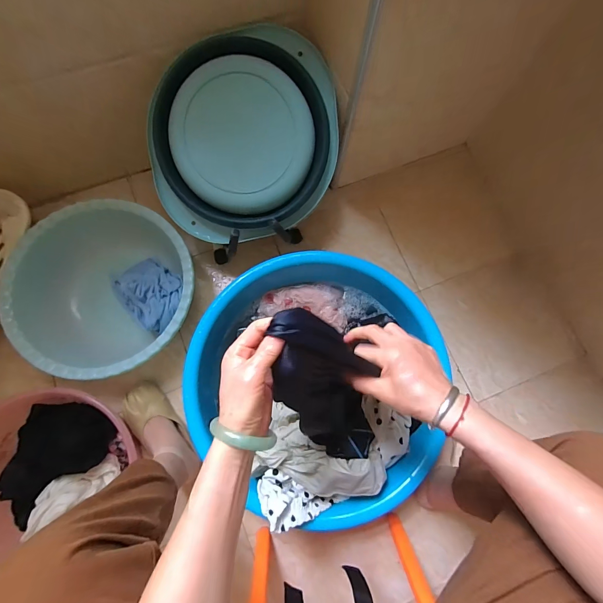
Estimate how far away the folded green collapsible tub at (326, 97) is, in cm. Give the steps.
Edge pixels: (243, 27), (243, 241)
Real size ≈ 41.5 cm
Size in the image = 241 - 27 = 214 px
Focal length ≈ 310 px
Depth = focal length · real size / size in the image = 310 · 41.5 / 214 = 60.1 cm
